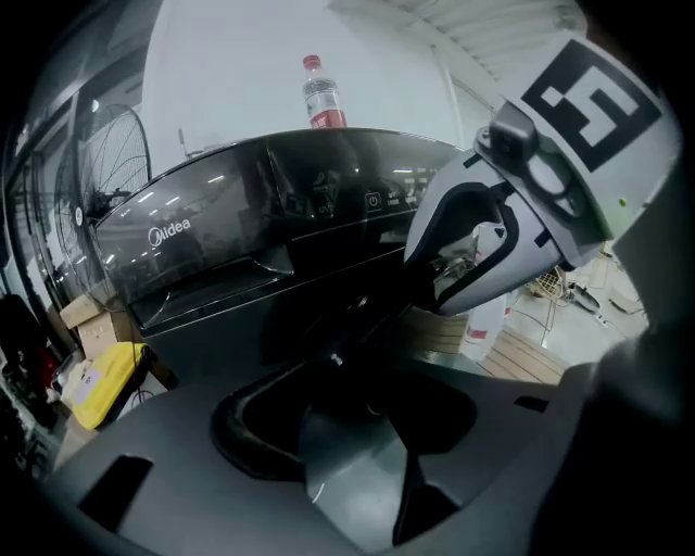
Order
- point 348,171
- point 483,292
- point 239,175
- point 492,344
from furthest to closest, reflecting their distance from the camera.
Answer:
point 492,344 > point 348,171 > point 239,175 > point 483,292

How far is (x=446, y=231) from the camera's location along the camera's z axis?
13.0cm

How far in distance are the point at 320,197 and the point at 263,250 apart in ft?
0.238

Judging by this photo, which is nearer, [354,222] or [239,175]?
[239,175]

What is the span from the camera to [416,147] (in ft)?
0.536

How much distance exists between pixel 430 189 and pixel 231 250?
0.178 metres

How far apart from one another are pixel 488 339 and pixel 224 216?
3.546 ft

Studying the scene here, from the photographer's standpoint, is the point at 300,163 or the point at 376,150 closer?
the point at 300,163

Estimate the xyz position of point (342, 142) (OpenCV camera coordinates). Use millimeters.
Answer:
(-4, -133, 133)

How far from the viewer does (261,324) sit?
162 mm

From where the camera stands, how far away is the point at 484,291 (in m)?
0.088

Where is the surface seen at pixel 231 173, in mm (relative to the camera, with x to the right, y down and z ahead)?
(-98, -91, 109)

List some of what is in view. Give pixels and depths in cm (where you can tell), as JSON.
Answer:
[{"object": "cardboard box", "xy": [81, 314]}, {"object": "washing machine", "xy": [217, 234], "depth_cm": 12.1}, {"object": "yellow case", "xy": [104, 380]}, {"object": "fan", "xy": [109, 174]}, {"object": "bottle", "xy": [321, 97]}]

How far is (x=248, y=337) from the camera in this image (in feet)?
0.522

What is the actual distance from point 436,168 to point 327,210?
0.166 meters

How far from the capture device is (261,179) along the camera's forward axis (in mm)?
119

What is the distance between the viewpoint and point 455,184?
95 mm

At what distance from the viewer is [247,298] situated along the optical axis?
148mm
